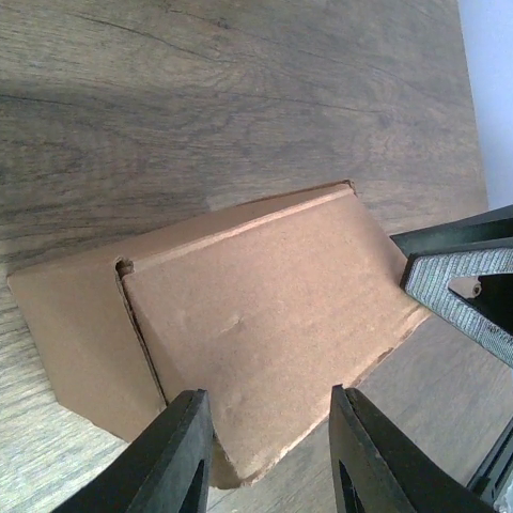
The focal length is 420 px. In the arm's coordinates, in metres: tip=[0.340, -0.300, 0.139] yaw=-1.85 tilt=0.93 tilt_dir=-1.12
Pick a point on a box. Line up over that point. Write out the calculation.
Box: at (262, 304)
Spot straight below the gripper: (243, 406)
Gap right in the picture ≈ 0.015 m
Gap up in the picture ≈ 0.025 m
Picture right, in the arm's axes = (cos(yaw), sin(yaw)) = (cos(-1.85), sin(-1.85)) = (-0.276, -0.961)
Picture up, in the arm's axes = (-sin(yaw), cos(yaw)) = (0.961, -0.276)
Move = gap right * picture right + gap up * picture up = 0.015 * (-0.276, -0.961) + 0.025 * (0.961, -0.276) = (0.020, -0.021) m
Target = tip + move = (0.340, -0.300) + (0.020, -0.021) = (0.360, -0.321) m
Distance to move = sqrt(0.020^2 + (-0.021)^2) = 0.029 m
Lined up before moving (within 0.02 m)? 0.029 >= 0.02, so no
